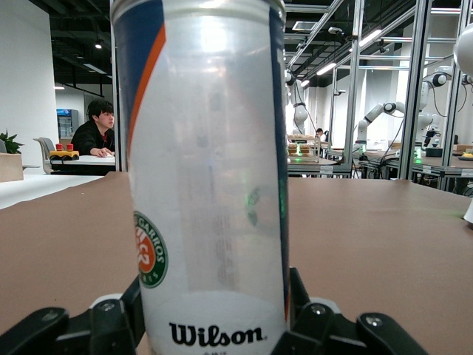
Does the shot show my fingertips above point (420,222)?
No.
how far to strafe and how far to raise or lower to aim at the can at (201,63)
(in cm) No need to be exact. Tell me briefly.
0 centimeters left and 11 centimeters up.
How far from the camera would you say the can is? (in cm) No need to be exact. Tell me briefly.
The can sits about 10 centimeters away.
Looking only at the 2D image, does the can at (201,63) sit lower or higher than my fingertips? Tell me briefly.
The can at (201,63) is higher in the 2D image.
